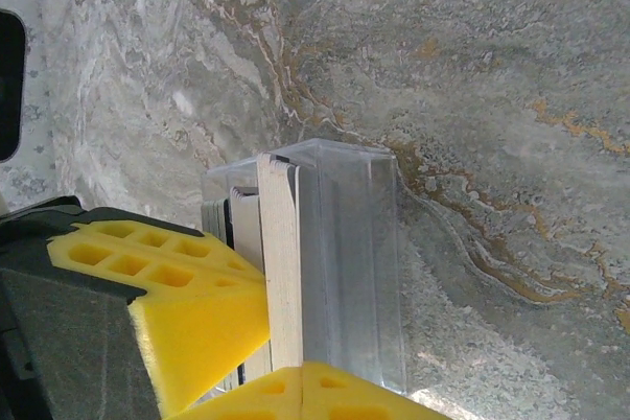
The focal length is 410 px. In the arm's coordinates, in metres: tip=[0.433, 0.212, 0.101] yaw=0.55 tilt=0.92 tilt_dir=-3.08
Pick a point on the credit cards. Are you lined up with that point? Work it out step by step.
Credit cards: pixel (280, 262)
Where the gripper would land if lowered straight down: (473, 315)
Error right in the image ≈ -0.014 m
Error up in the image ≈ 0.026 m
Image right, in the arm's axes = (cos(yaw), sin(yaw)) = (cos(0.55), sin(0.55)) = (0.853, 0.523)
Image up, in the arm's axes = (-sin(yaw), cos(yaw)) = (-0.523, 0.853)
Move = error right × image right + error up × image up = -0.014 × (0.853, 0.523) + 0.026 × (-0.523, 0.853) = (-0.026, 0.015) m
Target = tip + move = (0.433, 0.212) + (-0.026, 0.015) = (0.407, 0.227) m
Length of the move = √((-0.026)² + 0.015²) = 0.030 m
Lined up (within 0.02 m)? 0.030 ≥ 0.02, so no
